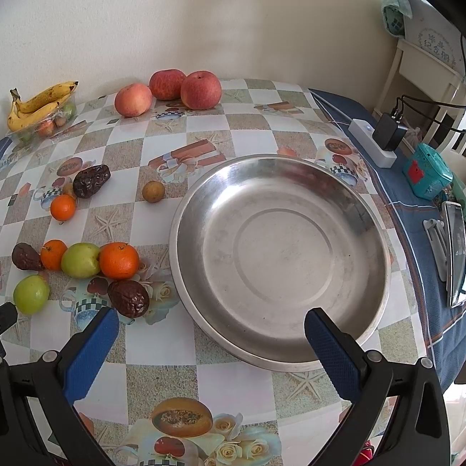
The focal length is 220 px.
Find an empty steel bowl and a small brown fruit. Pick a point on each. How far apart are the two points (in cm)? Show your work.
Empty steel bowl: at (279, 251), depth: about 22.0 cm
Small brown fruit: at (153, 191), depth: about 23.3 cm
Difference in the image plane: about 15.0 cm
Depth difference = 23.3 - 22.0 = 1.3 cm
Straight-line distance = sqrt(difference in the image plane^2 + depth difference^2) = sqrt(15.0^2 + 1.3^2) = 15.1 cm
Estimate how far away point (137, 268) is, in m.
0.196
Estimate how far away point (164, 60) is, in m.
0.357
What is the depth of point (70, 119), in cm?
37.3
